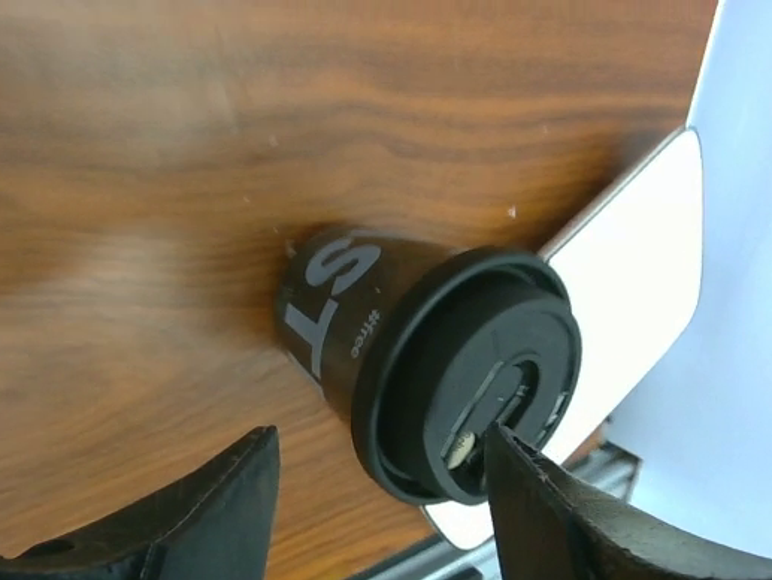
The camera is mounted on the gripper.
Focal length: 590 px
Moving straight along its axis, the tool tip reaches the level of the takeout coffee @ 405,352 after 3 cm.
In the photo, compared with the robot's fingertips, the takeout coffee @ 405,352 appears higher.
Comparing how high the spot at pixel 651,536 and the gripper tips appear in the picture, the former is lower.
